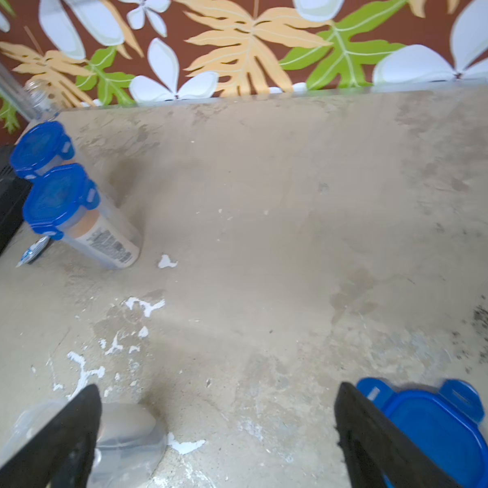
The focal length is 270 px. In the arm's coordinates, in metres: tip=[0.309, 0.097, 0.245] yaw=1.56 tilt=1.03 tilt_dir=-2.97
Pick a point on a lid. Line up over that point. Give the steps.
Lid: at (435, 426)
Where the gripper would land: (280, 414)
Offset right in the picture ≈ 0.135 m
Offset up in the picture ≈ -0.009 m
Picture right, in the arm's axes = (cos(yaw), sin(yaw)) = (cos(1.56), sin(1.56)) = (0.011, 1.000)
Picture up, in the arm's axes = (-sin(yaw), cos(yaw)) = (-1.000, 0.011)
Move = offset right × picture right + offset up × picture up = 0.135 × (0.011, 1.000) + (-0.009) × (-1.000, 0.011) = (0.010, 0.135) m
New position = tip + move = (0.309, 0.097) + (0.010, 0.135) = (0.319, 0.232) m
Distance to move = √(0.010² + 0.135²) = 0.135 m
Lined up to begin with (within 0.02 m)? 0.135 ≥ 0.02, so no
